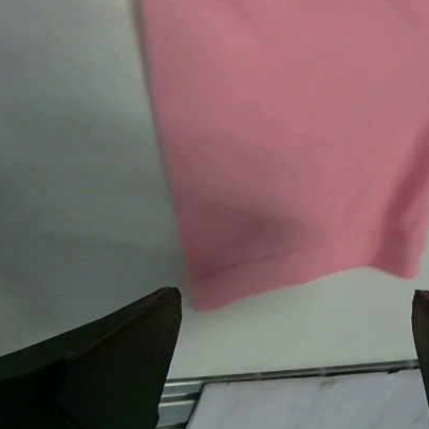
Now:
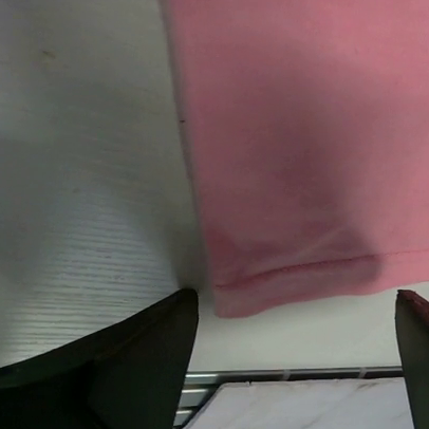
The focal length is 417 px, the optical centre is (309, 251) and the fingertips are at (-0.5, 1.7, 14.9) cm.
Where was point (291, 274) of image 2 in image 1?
[248, 267]
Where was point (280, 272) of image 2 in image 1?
[240, 265]
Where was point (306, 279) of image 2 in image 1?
[260, 271]
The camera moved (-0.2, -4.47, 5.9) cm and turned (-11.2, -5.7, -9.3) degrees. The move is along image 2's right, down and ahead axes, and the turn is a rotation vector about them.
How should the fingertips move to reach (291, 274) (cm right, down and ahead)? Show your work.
Match in image 1: (248, 267)
Lens distortion: small
Corrected for the turn = (248, 267) rotated by (11.2, 5.7, 9.3) degrees = (294, 179)
Parallax in y = 179 - 274 = -95 px
Pixels from centre = 179 - 251 = -72 px
Depth = (focal length * move down - pixels from centre * move ahead) / parallax = (417 * (-4.47) - (-72) * 5.9) / (-95) = (-1863.99 - (-424.8)) / (-95) = -1439.19 / (-95) = 15.1 cm
Right of the camera = (x - centre x) * depth / focal length = (291 - 309) * 15.1 / 417 = -0.7 cm
Down from the camera = (y - centre y) * depth / focal length = (274 - 251) * 15.1 / 417 = 0.8 cm
From the fingertips = (right, down, depth) - fingertips = (-0.7, 0.8, 15.1) - (-0.5, 1.7, 14.9) = (-0.2, -0.9, 0.2) cm
Between the fingers? maybe
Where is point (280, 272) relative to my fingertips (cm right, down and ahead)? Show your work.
Match in image 1: (240, 265)
Lens distortion: small
Corrected for the turn = (240, 265) rotated by (11.2, 5.7, 9.3) degrees = (287, 175)
Parallax in y = 175 - 272 = -97 px
Pixels from centre = 175 - 251 = -76 px
Depth = (focal length * move down - pixels from centre * move ahead) / parallax = (417 * (-4.47) - (-76) * 5.9) / (-97) = (-1863.99 - (-448.4)) / (-97) = -1415.59 / (-97) = 14.6 cm
Right of the camera = (x - centre x) * depth / focal length = (280 - 309) * 14.6 / 417 = -1.0 cm
Down from the camera = (y - centre y) * depth / focal length = (272 - 251) * 14.6 / 417 = 0.7 cm
From the fingertips = (right, down, depth) - fingertips = (-1.0, 0.7, 14.6) - (-0.5, 1.7, 14.9) = (-0.5, -1.0, -0.3) cm
Between the fingers? yes
